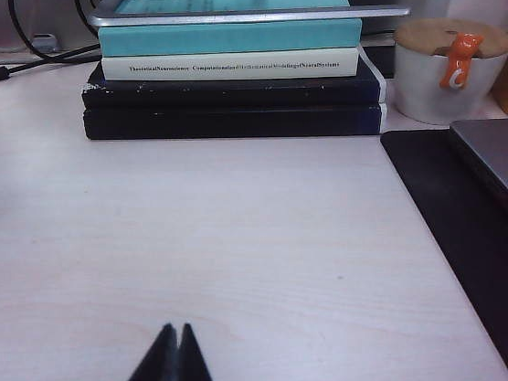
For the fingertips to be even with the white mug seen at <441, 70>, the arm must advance 12 inches.
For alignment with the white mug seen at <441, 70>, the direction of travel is right.
